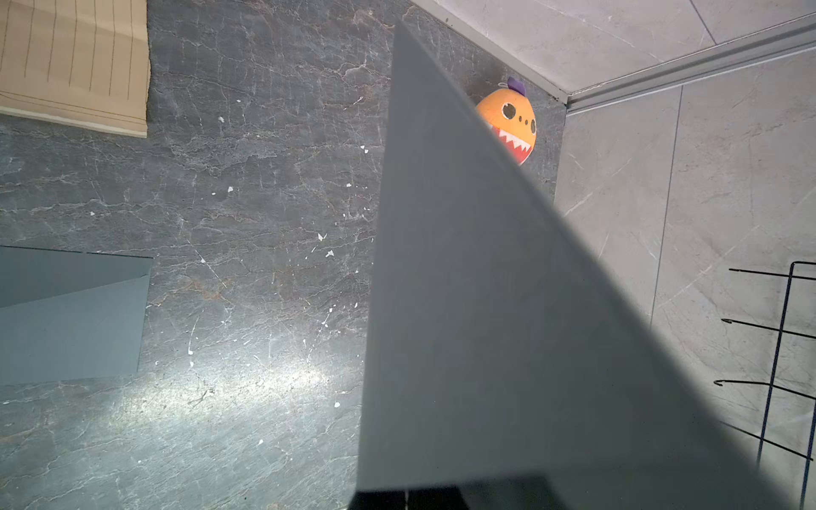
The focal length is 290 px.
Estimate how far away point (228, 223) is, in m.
0.32
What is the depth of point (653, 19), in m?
0.44
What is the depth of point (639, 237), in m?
0.58
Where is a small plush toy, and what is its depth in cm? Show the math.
Position in the image: (505, 109)
Opposite edges: (495, 91), (534, 141)
Apparent size = sqrt((534 - 495)^2 + (141 - 91)^2) = 63 px
Actual size ≈ 9.4 cm
Distance from the camera = focal length * actual size / apparent size = 290 * 9.4 / 63 = 43.3 cm
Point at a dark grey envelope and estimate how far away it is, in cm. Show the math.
Position in the image: (72, 298)
Opposite edges: (76, 252), (76, 378)
Apparent size = 378 - 252 = 126 px
Actual size ≈ 11.0 cm
Distance from the camera = focal length * actual size / apparent size = 290 * 11.0 / 126 = 25.3 cm
